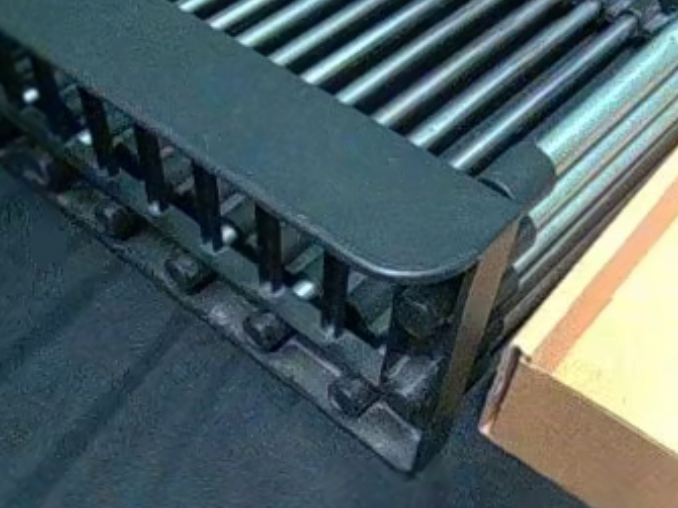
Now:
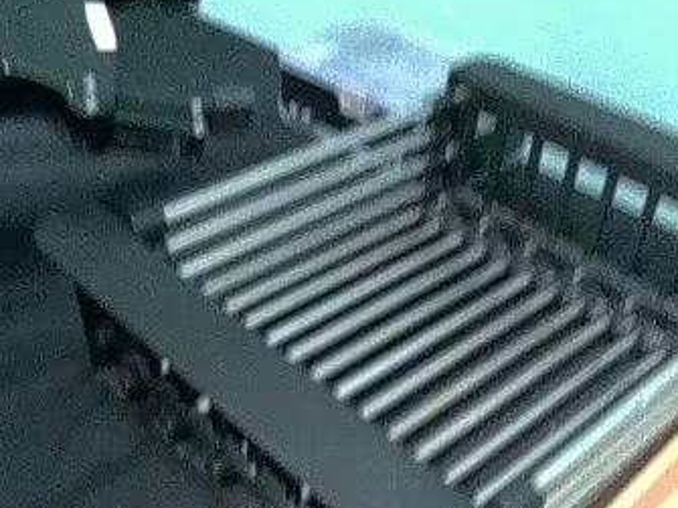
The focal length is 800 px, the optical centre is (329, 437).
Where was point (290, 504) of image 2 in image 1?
[209, 249]
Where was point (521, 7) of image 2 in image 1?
out of view
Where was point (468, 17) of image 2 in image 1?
out of view
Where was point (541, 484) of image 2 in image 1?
[548, 152]
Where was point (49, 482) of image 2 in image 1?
out of view
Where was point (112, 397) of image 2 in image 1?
out of view
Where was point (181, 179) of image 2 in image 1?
out of view
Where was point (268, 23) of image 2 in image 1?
out of view
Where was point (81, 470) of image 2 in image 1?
out of view
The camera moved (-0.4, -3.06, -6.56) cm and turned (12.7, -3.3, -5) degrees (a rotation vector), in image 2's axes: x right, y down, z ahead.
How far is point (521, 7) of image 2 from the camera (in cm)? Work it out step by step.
Match in image 1: out of view, so can't triangulate
Estimated depth ~ 49.2 cm
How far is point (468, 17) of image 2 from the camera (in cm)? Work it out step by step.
Match in image 1: out of view, so can't triangulate
Estimated depth ~ 52.4 cm
